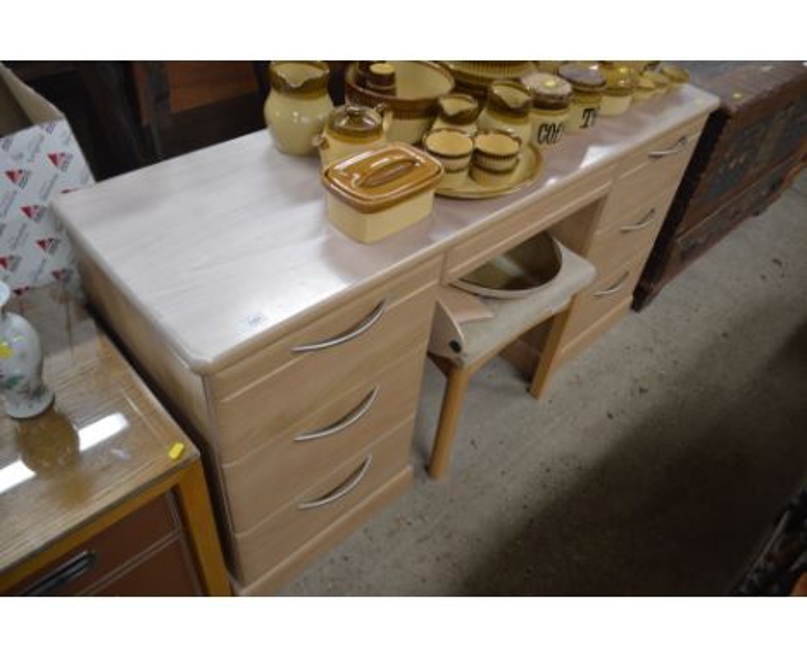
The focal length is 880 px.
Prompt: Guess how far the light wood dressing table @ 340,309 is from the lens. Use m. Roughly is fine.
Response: Close to 1.3 m.

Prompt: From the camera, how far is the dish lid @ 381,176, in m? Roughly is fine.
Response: Roughly 1.3 m from the viewpoint.

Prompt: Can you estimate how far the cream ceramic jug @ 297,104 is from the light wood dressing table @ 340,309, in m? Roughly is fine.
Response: About 0.4 m, straight-line.

